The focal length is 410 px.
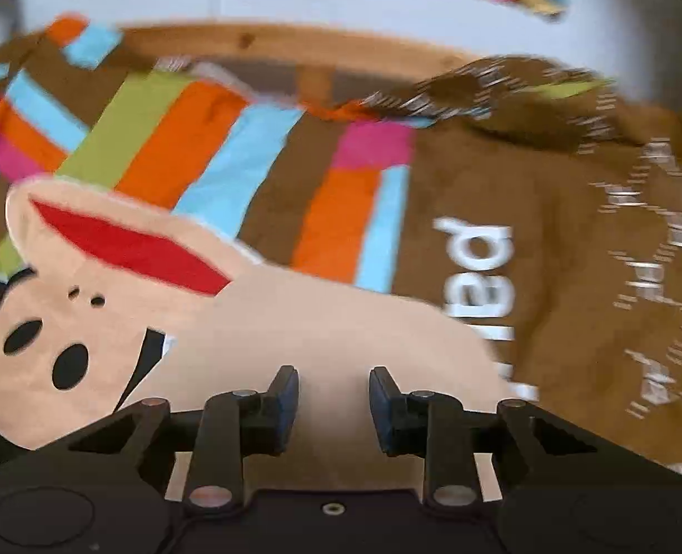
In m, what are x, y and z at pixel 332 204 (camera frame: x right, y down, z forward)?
(-0.009, -0.073, 0.417)

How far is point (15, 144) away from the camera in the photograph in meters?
0.374

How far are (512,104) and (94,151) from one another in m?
0.505

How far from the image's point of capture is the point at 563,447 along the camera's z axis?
74mm

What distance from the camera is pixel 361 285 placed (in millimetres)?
358

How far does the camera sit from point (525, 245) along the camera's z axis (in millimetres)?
358

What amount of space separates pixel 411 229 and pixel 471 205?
71mm

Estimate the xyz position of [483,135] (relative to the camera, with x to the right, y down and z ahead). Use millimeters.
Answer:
(171, -169, 456)

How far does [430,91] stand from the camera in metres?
0.491

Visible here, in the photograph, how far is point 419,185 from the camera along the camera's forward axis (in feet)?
1.389

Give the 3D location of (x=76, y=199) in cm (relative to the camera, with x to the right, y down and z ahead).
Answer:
(-29.7, -8.8, 39.4)

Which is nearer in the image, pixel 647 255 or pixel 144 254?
pixel 647 255

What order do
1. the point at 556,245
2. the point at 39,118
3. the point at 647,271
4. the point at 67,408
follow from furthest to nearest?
the point at 39,118, the point at 556,245, the point at 647,271, the point at 67,408

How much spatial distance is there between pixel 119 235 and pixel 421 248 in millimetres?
298

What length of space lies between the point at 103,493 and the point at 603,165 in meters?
0.474

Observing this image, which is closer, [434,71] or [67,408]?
[67,408]

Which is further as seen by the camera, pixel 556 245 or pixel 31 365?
pixel 556 245

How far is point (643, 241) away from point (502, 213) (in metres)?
0.146

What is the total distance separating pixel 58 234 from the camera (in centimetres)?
35.9

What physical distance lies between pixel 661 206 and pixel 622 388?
7.56 inches

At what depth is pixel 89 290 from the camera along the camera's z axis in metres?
0.329

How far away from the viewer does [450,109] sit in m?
0.489

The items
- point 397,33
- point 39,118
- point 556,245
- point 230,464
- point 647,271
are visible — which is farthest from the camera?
point 397,33
